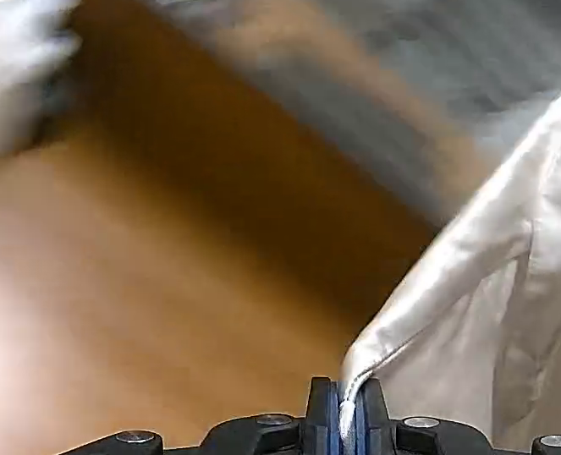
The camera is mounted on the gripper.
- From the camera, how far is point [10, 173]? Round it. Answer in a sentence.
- The camera is separated from point [10, 173] by 38 cm.
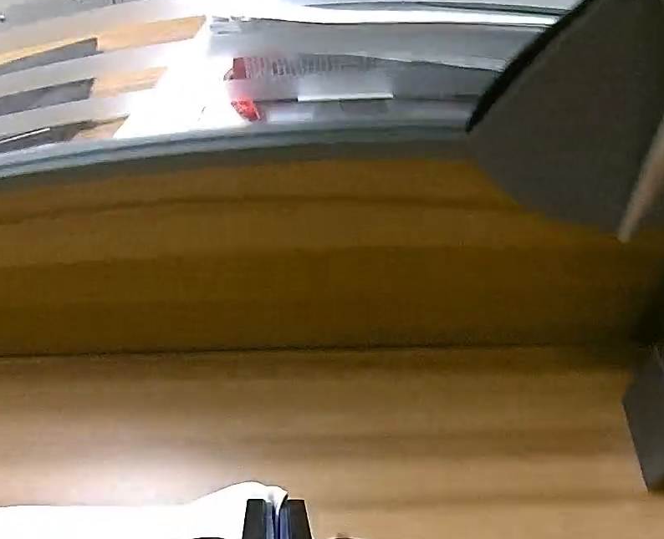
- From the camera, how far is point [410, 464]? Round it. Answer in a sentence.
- The camera is separated from point [410, 464] by 25 cm.
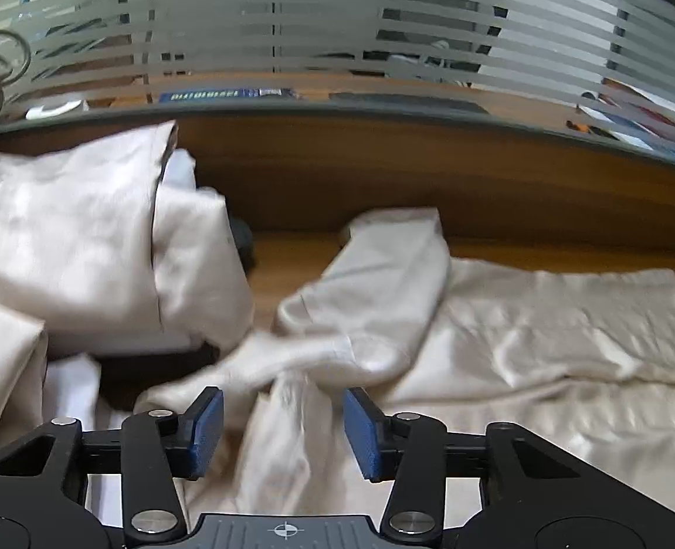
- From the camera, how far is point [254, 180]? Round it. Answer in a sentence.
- The camera is separated from point [254, 180] by 39 cm.
